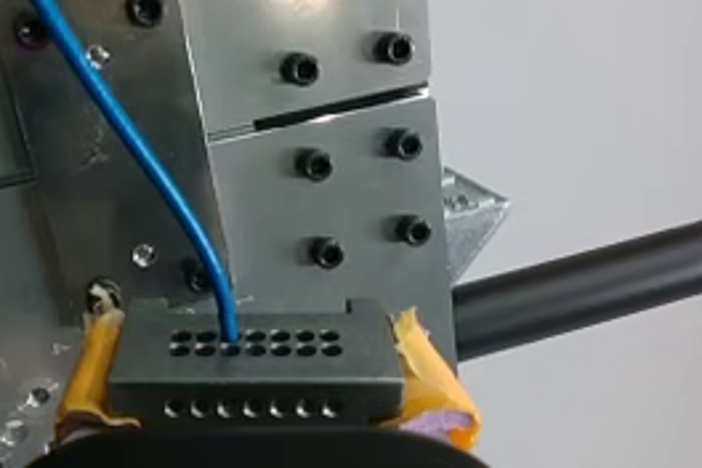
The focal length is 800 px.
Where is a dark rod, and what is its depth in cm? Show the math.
Location: (535, 304)
Opposite edges: (621, 244), (639, 308)
Span in pixels = sqrt((639 - 621)^2 + (308 - 244)^2) = 66 px
Physical span: about 2.7 cm
Depth = focal length * physical span / span in pixels = 800 * 2.7 / 66 = 32.7 cm
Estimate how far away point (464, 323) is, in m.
0.311
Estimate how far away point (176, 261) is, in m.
0.242
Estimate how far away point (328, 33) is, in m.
0.236
